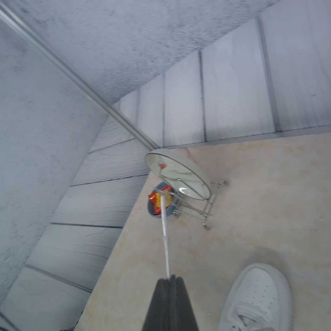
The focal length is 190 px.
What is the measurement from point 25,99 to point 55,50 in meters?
0.168

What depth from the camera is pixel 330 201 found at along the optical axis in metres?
0.310

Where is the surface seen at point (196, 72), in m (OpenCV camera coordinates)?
(0.077, -0.208, 0.463)

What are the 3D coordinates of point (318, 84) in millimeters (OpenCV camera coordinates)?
(278, -137, 339)

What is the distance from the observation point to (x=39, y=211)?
0.592m

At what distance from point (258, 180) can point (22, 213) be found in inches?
26.39

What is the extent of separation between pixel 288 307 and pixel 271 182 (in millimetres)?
220

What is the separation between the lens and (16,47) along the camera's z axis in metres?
0.581

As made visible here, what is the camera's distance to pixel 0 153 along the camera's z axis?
1.770 ft

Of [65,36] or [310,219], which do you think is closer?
[310,219]

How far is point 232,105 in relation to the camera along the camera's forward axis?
0.473 m

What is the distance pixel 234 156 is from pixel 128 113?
434 millimetres

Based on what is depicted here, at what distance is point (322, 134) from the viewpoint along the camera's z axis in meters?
0.380

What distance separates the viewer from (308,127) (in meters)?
0.403

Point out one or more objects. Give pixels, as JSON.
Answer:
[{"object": "wire rack", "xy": [195, 213]}]

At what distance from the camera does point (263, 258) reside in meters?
0.331

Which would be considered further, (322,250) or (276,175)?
(276,175)

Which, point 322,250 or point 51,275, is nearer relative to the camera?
point 322,250
